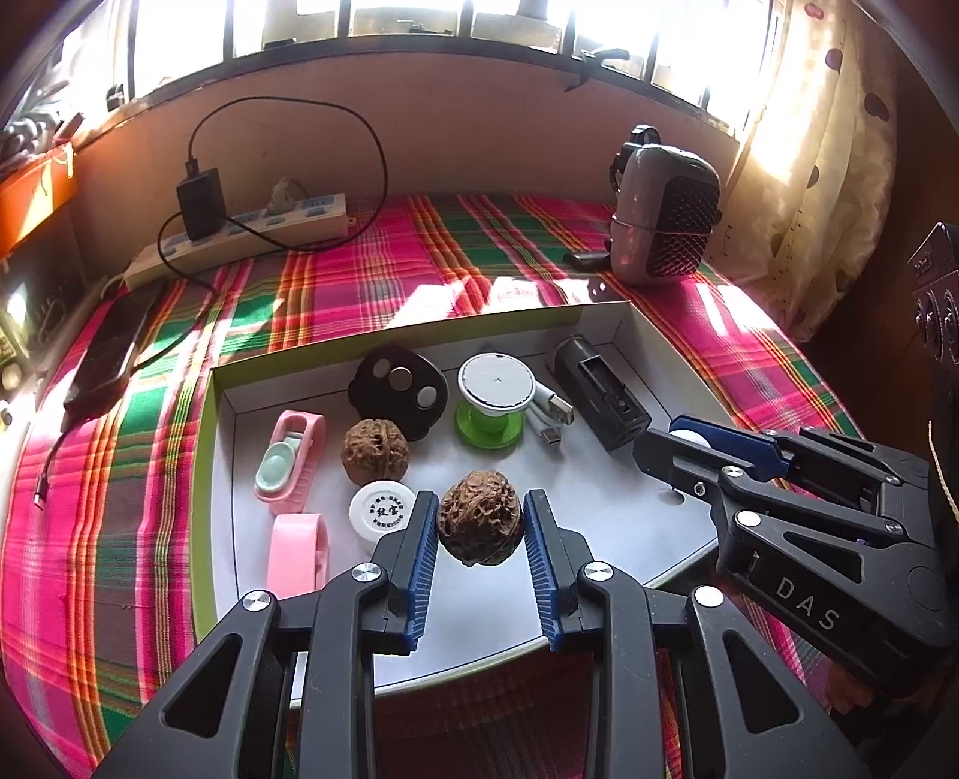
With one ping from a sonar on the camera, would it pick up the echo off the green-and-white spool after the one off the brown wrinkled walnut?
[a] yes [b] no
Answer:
a
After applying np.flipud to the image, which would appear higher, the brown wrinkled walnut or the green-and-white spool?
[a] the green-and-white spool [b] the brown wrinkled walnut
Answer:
b
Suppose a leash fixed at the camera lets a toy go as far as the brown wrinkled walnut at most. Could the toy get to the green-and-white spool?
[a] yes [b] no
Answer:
b
